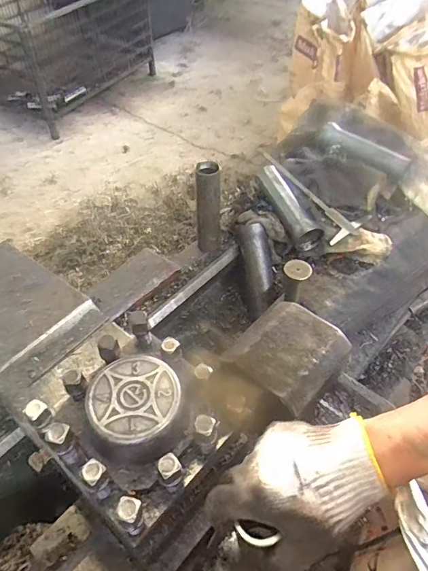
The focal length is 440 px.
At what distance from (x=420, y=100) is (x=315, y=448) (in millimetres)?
1780

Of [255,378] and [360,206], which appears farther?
[360,206]

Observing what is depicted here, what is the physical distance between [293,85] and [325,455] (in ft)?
6.72

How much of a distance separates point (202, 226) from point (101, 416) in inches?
19.55

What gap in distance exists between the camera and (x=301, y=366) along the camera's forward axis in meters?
0.53

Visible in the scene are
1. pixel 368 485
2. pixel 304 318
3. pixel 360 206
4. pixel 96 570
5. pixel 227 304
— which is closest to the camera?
pixel 368 485

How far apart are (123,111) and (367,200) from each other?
2.29 meters

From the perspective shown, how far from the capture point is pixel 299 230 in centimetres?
77.9

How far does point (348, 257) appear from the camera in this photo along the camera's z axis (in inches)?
30.74

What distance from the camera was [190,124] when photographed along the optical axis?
2.60 metres

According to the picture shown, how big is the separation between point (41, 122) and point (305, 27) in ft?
5.00

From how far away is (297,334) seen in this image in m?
0.57

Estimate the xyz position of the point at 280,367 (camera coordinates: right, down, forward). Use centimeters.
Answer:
(8.1, 10.0, 53.3)

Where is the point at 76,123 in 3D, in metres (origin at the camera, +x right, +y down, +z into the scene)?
(-0.806, -0.949, 2.552)

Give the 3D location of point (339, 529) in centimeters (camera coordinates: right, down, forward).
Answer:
(9.3, 18.1, 32.4)

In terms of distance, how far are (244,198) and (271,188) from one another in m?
0.07

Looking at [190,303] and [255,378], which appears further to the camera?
[190,303]

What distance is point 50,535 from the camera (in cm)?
52.6

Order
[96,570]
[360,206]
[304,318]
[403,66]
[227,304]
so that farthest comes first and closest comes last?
[403,66] → [227,304] → [360,206] → [304,318] → [96,570]

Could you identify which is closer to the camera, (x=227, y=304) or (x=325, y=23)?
(x=227, y=304)

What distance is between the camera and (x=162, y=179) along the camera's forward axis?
89.34 inches

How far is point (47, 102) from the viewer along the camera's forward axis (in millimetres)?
2436

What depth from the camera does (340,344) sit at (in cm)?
56.5
